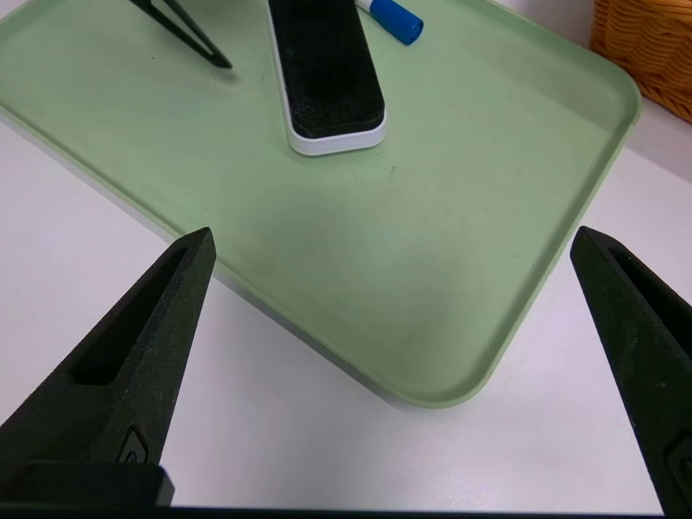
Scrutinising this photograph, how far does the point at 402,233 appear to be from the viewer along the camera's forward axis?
27.4 centimetres

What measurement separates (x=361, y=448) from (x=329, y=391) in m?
0.03

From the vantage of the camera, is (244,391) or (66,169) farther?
(66,169)

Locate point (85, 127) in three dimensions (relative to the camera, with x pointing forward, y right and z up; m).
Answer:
(0.297, -0.165, 0.083)

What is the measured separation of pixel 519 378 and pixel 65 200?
0.28 meters

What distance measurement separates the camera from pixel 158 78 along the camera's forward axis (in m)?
0.31

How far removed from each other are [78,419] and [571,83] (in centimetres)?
34.8

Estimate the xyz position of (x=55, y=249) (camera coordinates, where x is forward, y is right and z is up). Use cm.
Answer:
(26.9, -16.7, 0.6)

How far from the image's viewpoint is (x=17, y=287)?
260mm

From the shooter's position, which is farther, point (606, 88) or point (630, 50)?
point (606, 88)

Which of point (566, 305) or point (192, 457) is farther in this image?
point (566, 305)

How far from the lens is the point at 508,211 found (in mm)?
281

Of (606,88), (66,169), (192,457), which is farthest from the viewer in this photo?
(606,88)

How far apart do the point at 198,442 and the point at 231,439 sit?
16 millimetres

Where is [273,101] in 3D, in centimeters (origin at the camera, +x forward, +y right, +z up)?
(30.8, -4.8, 10.4)

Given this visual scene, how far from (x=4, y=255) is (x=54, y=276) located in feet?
0.11

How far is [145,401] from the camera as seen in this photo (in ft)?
0.26

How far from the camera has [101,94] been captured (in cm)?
30.6

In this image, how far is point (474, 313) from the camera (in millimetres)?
258

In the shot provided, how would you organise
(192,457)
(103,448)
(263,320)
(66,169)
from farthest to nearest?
(66,169) > (263,320) > (192,457) > (103,448)

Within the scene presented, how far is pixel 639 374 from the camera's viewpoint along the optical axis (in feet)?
0.28

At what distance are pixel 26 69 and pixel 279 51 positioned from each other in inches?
6.93

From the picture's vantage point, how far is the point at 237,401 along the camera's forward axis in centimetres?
23.9
